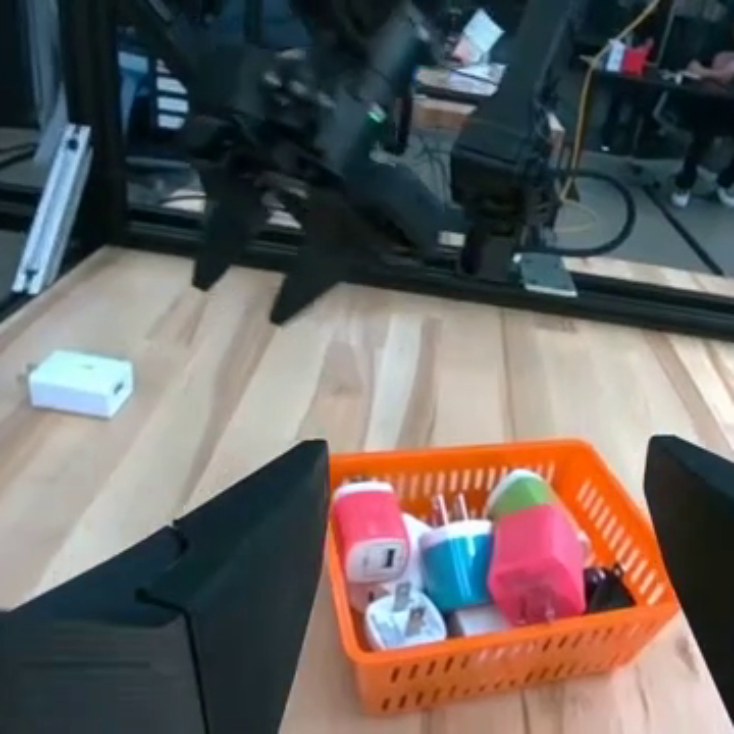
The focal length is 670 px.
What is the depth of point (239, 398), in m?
0.445
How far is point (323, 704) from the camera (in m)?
0.274
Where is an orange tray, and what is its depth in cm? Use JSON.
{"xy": [425, 675], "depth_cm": 25.4}
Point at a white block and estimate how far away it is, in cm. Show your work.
Pixel: (80, 384)
Opposite edges: (76, 412), (85, 355)
Span in the image = sqrt((85 - 76)**2 + (412 - 355)**2) = 58 px
Physical span ~ 3.6 cm
Depth = focal length * physical span / span in the image = 670 * 3.6 / 58 = 41.6 cm
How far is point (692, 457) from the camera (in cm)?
9.4
